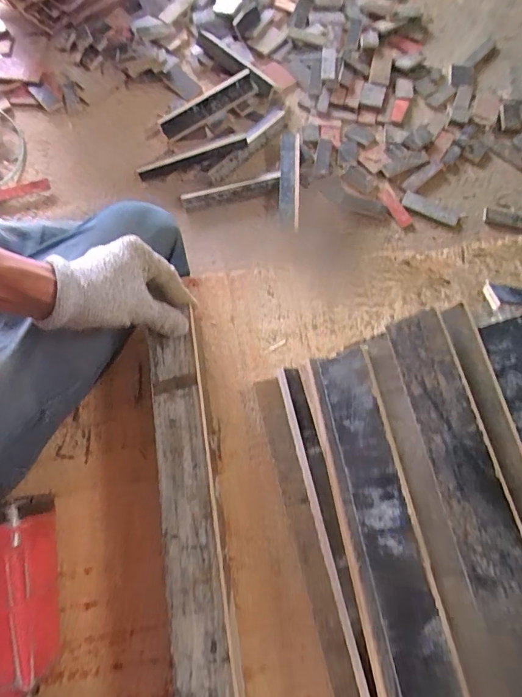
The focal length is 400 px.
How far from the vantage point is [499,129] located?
1355 millimetres

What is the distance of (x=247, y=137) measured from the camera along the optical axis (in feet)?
4.405

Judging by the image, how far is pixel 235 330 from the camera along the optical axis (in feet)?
1.598

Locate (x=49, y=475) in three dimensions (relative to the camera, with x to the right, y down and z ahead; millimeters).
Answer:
(-233, 140, 435)

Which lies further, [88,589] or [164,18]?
[164,18]

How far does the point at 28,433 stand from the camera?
0.382 meters

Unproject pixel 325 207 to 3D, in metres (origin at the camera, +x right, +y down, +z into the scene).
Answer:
(0.221, -0.480, 1.345)

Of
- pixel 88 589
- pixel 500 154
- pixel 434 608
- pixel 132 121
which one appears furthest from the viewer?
pixel 132 121

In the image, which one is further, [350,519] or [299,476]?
[299,476]

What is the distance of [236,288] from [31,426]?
0.273 metres

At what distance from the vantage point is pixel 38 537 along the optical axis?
0.364m

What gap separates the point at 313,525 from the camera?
0.383 metres

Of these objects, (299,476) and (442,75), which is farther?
(442,75)

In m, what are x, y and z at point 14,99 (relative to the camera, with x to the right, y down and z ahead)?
(-0.970, -0.980, 1.560)

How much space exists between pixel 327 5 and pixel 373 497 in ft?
6.426

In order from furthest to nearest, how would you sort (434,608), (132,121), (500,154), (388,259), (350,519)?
(132,121) > (500,154) > (388,259) > (350,519) > (434,608)

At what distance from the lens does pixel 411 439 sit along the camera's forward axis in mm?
338

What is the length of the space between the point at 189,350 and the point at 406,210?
3.730 ft

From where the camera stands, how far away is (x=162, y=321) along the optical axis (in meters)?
0.398

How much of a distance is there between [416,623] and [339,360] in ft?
0.711

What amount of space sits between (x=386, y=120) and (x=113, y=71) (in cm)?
109.2

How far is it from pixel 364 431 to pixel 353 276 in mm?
227

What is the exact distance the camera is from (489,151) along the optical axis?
1.333 meters
